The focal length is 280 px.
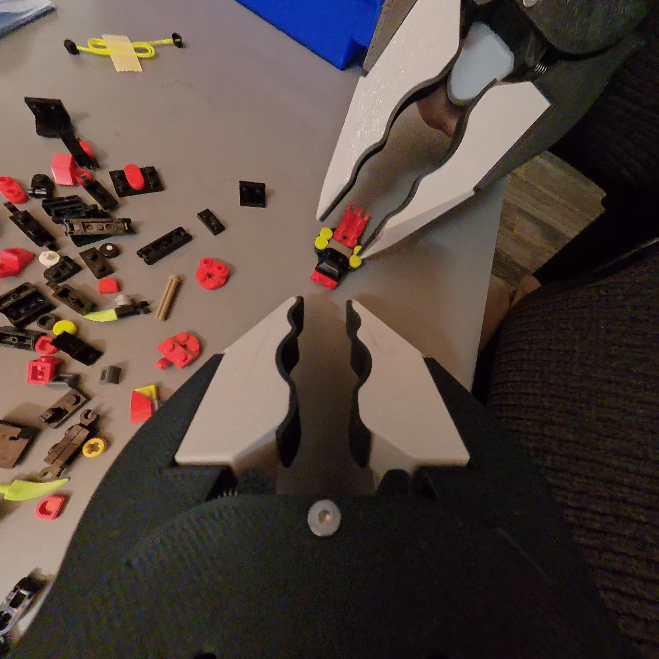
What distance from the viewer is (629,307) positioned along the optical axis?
15.0cm

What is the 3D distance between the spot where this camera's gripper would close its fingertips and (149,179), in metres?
0.13

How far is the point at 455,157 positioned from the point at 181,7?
267 mm

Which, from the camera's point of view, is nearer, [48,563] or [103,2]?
[48,563]

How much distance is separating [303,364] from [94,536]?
0.369 feet

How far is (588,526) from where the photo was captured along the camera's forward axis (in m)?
0.11

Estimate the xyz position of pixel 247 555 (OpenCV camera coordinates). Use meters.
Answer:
(-0.013, 0.037, 0.045)

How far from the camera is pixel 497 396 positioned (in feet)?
0.54

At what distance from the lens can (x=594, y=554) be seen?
4.24 inches

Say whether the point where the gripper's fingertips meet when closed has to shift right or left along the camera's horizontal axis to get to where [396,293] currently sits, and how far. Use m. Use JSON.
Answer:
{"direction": "right", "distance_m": 0.047}

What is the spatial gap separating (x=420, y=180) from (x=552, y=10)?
68 mm

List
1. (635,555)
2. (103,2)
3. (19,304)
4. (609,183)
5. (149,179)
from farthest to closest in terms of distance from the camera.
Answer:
1. (609,183)
2. (103,2)
3. (149,179)
4. (19,304)
5. (635,555)

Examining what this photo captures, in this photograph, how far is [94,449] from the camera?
121mm

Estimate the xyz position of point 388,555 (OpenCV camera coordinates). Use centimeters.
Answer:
(1.0, 3.7, 4.5)

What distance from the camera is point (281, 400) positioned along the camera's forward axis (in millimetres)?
78

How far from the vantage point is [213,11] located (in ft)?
0.75

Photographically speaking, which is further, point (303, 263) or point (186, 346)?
point (303, 263)

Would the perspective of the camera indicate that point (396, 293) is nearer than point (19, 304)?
No

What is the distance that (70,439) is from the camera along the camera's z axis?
11.5 cm

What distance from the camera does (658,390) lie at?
122mm

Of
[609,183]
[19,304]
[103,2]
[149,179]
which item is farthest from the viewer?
[609,183]

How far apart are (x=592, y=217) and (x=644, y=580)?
7.102ft

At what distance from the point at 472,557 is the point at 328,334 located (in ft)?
0.42

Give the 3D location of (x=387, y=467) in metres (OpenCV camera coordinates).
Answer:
(0.015, 0.035, 0.070)

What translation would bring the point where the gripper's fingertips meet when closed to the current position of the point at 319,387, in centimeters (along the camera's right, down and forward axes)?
(-0.6, 4.7, 0.4)

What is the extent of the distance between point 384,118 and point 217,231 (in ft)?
0.35

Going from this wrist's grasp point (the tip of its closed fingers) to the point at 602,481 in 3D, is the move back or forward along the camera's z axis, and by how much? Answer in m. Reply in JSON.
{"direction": "back", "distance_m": 0.036}
